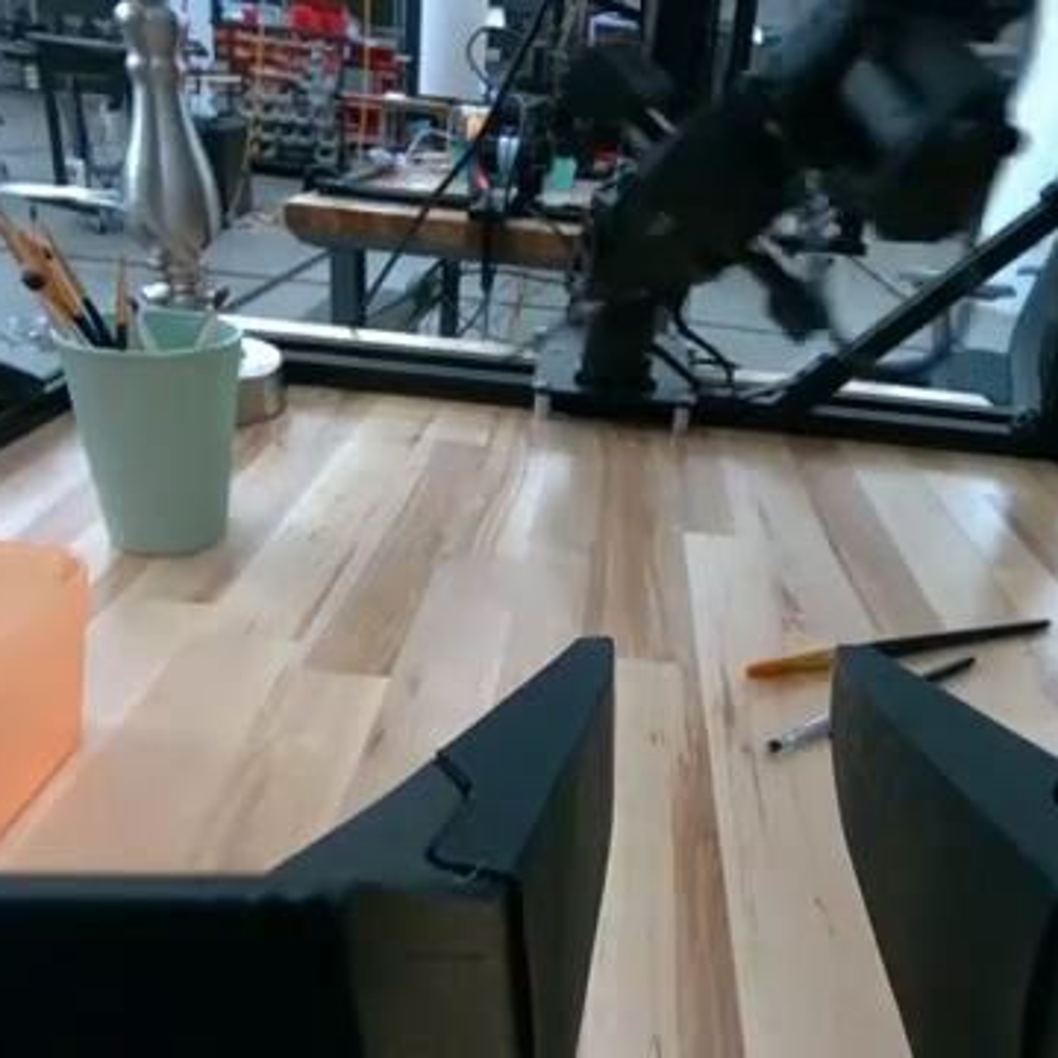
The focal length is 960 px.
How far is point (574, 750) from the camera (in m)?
0.078
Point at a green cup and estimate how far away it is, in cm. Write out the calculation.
Pixel: (154, 398)
Edges: (85, 455), (232, 413)
Apparent size = sqrt((232 - 85)^2 + (455 - 413)^2) = 153 px
True size: about 6.9 cm
Distance from the camera = focal length * true size / apparent size = 960 * 6.9 / 153 = 43.3 cm
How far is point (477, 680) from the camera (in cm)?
41.3
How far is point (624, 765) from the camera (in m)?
0.372
